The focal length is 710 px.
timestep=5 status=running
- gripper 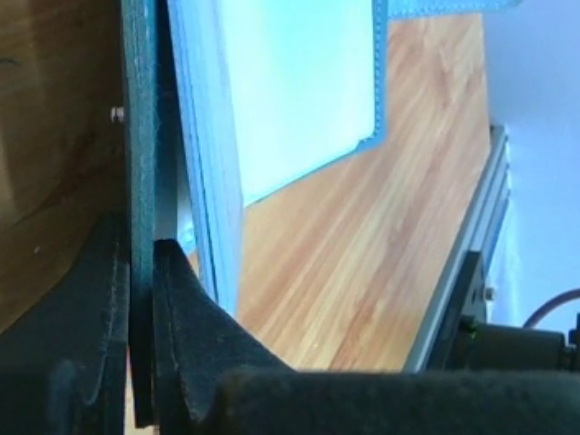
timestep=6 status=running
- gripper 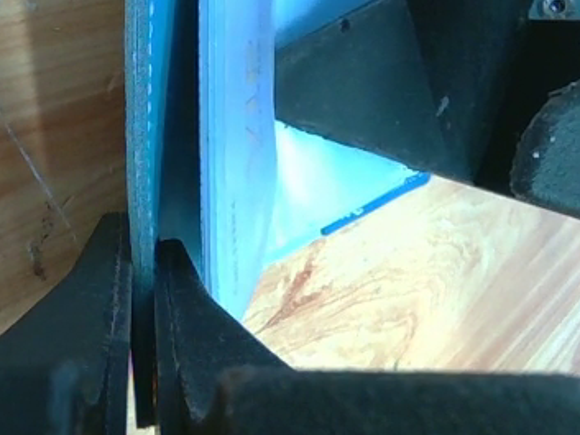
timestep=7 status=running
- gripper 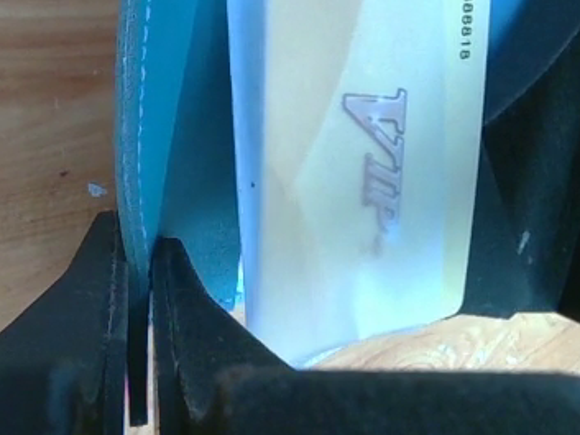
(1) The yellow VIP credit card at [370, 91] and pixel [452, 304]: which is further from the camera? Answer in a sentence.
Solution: That's pixel [452, 304].
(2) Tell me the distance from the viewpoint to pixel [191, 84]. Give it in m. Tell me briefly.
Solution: 0.12 meters.
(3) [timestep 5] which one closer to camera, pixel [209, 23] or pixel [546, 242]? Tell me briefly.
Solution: Pixel [209, 23], by the look of it.
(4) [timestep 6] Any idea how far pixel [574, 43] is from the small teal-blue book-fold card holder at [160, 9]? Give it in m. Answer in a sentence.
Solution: I get 0.14 meters.
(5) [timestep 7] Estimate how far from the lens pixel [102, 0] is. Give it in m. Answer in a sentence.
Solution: It's roughly 0.14 meters from the lens.
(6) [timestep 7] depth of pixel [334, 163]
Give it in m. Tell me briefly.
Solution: Close to 0.13 meters.
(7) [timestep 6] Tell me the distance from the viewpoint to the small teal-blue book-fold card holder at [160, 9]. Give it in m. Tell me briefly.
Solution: Maybe 0.10 meters.
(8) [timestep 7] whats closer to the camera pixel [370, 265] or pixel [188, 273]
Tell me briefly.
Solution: Pixel [188, 273], by the look of it.
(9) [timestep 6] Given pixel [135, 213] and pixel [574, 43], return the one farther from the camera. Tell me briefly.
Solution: Pixel [574, 43], by depth.
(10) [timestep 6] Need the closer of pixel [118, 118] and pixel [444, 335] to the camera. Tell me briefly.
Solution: Pixel [118, 118].
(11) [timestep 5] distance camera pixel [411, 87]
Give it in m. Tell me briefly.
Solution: 0.40 meters.
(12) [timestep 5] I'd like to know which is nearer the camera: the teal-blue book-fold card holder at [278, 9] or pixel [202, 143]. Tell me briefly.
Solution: Looks like pixel [202, 143].
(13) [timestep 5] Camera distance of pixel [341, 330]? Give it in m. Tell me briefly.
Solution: Depth: 0.31 meters.
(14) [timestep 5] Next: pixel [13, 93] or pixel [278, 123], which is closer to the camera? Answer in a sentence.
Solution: Pixel [13, 93] is closer.
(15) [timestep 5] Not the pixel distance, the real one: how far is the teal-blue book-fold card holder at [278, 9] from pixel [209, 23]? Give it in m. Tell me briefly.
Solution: approx 0.07 meters
